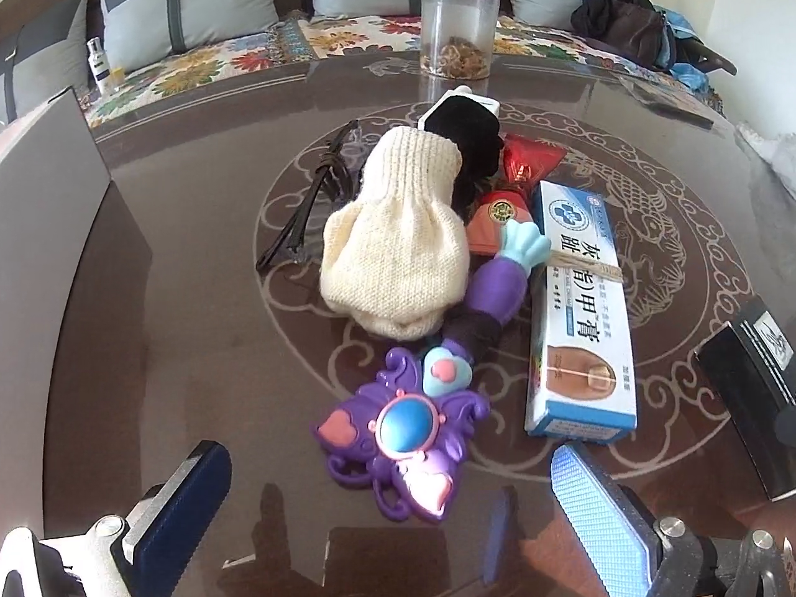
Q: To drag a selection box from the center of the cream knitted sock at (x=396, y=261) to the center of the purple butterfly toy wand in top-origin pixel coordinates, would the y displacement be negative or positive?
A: Positive
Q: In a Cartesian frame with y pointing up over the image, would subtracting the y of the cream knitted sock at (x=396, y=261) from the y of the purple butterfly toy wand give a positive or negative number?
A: Negative
